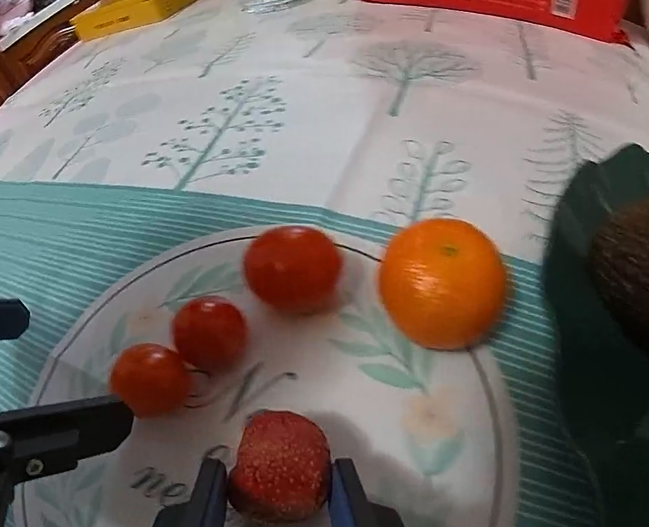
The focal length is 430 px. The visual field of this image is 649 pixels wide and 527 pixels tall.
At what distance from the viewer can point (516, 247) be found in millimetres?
174

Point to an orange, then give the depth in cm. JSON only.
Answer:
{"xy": [443, 283], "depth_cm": 12.7}

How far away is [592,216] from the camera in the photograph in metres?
0.15

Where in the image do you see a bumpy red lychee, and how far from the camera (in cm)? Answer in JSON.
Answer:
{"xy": [280, 465], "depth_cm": 10.1}

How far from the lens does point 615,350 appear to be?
12.6 centimetres

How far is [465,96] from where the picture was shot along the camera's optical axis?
252mm

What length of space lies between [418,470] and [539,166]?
0.552ft

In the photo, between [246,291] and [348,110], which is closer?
[246,291]

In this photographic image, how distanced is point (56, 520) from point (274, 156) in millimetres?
207

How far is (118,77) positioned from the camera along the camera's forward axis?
0.37 m

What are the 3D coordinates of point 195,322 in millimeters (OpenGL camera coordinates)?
(-45, -20, -143)

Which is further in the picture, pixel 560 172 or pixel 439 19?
pixel 439 19

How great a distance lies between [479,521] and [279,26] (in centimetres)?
41.4

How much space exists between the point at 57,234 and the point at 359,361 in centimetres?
19.8

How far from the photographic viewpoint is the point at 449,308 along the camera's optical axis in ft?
0.42

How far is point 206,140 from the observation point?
0.25 m

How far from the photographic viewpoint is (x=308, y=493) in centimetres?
10.0

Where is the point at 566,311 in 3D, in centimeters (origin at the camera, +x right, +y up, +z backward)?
(8.1, -1.2, -12.6)

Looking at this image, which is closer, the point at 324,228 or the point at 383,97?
the point at 324,228
